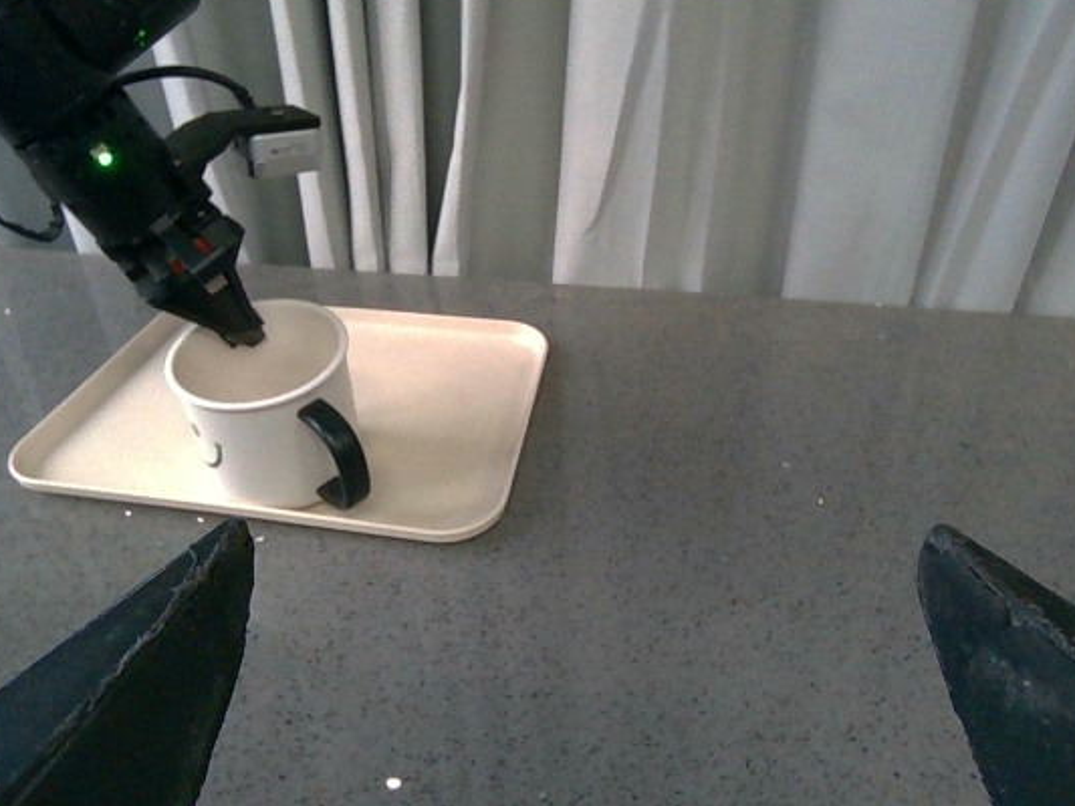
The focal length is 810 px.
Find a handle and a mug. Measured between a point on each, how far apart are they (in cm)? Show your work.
Handle: pixel (347, 488), depth: about 43.2 cm
Mug: pixel (267, 406), depth: about 39.9 cm
Difference in the image plane: about 5.7 cm
Depth difference = 43.2 - 39.9 = 3.3 cm
Total distance = sqrt(difference in the image plane^2 + depth difference^2) = sqrt(5.7^2 + 3.3^2) = 6.6 cm
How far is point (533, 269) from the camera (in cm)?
71.7
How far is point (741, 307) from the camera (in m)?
0.661
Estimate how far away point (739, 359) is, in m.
0.589
